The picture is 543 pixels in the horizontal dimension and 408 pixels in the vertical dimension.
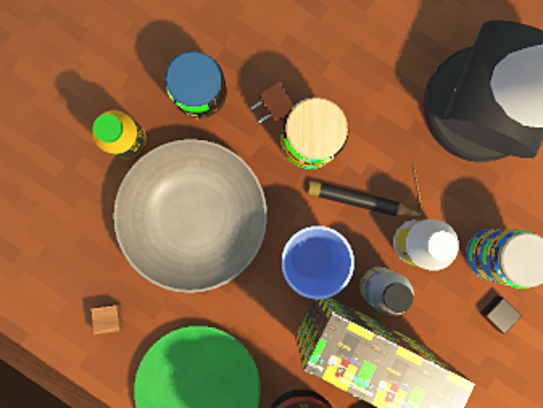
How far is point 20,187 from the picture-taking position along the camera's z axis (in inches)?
38.09

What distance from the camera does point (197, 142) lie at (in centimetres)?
92.7

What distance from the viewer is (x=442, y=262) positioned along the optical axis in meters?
0.85

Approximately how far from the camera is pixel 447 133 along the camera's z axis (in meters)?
0.94

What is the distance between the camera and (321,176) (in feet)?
3.19

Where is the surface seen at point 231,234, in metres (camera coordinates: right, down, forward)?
(-0.049, 0.037, 0.962)

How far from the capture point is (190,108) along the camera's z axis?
894 millimetres

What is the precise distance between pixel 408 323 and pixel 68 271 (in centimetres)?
41.5

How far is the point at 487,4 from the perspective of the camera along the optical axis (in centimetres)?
97.7

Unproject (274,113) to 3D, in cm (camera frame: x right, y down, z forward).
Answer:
(0.4, -10.9, 95.8)

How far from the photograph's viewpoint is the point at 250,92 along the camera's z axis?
3.190 feet
